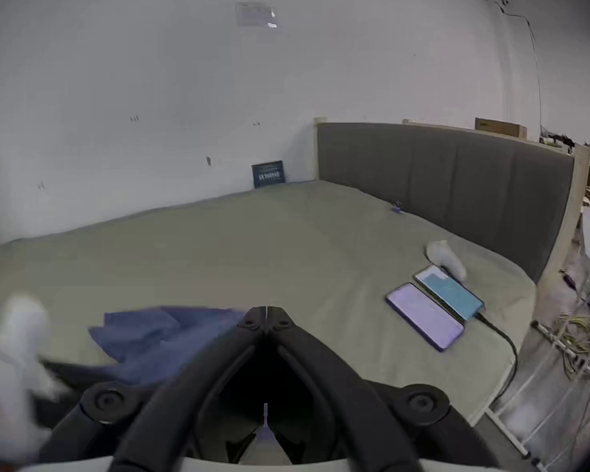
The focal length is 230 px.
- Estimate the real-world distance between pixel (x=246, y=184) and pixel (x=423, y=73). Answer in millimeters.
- 1687 millimeters
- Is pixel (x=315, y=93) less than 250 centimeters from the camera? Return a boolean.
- True
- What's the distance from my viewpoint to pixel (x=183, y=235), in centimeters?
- 69.7 centimeters
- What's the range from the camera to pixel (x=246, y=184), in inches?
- 45.8 inches
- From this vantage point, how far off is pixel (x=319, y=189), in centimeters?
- 99.7 centimeters
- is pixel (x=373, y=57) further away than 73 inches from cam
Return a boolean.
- False
